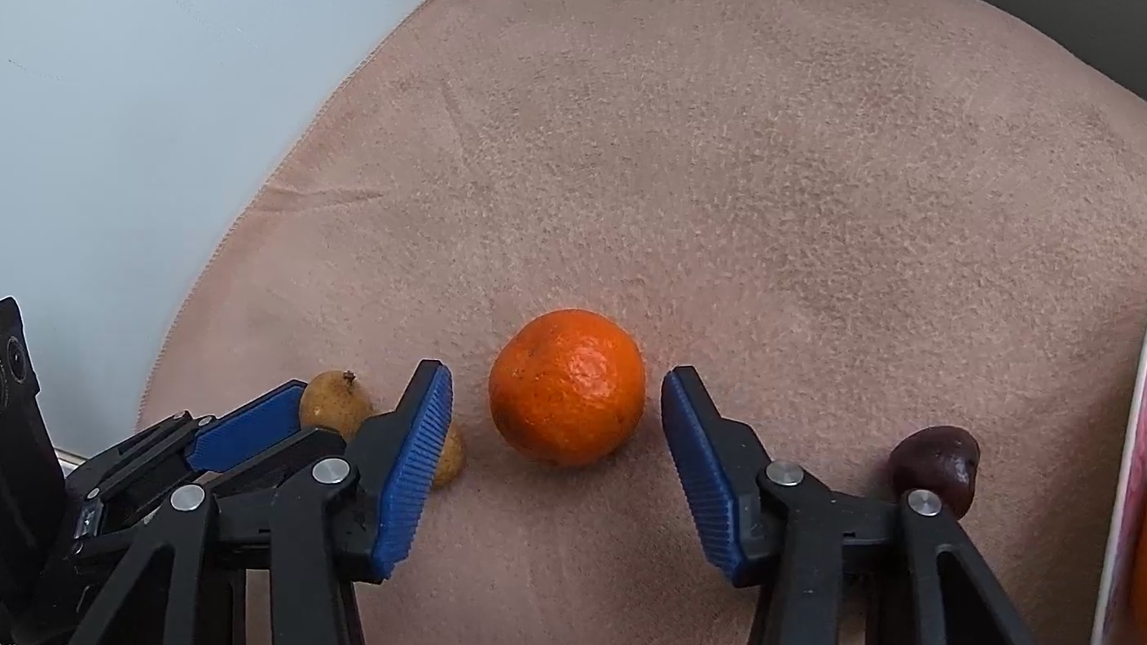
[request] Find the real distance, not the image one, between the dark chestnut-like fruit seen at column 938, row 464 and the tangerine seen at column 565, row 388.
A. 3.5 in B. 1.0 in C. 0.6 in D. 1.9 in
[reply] A. 3.5 in
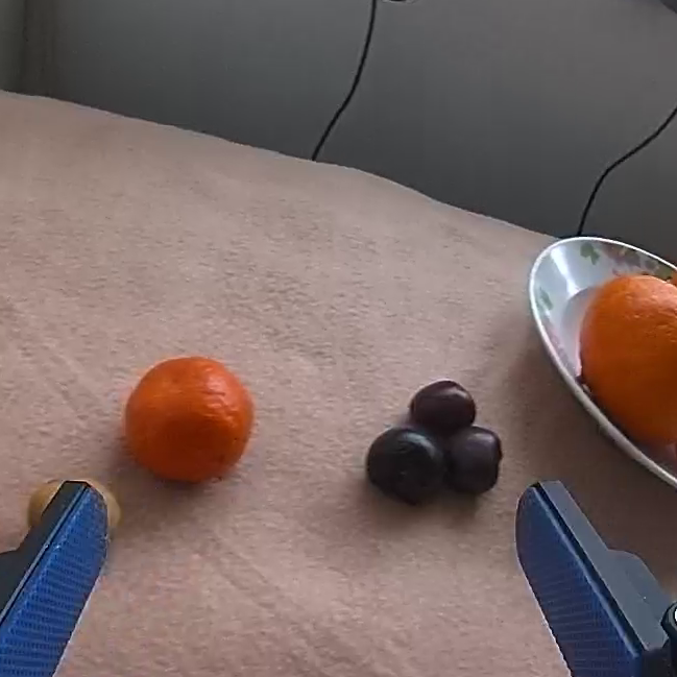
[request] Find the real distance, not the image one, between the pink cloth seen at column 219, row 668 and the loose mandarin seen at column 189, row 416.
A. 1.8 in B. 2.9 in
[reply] B. 2.9 in
